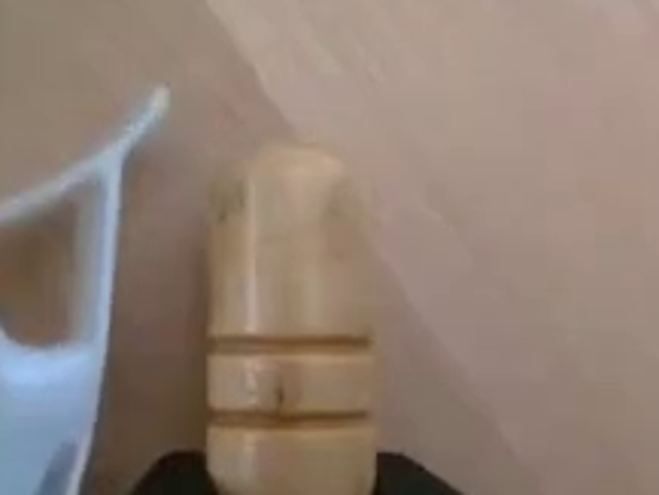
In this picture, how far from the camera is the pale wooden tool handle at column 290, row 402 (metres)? The depth is 0.091 m.
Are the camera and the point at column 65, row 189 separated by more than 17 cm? No
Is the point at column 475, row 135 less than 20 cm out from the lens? Yes
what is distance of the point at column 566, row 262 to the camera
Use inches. The depth is 4.6 in.
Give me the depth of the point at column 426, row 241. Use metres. I'd say 0.114 m.
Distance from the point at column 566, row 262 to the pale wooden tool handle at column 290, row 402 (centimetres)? They're about 4.2 cm apart.
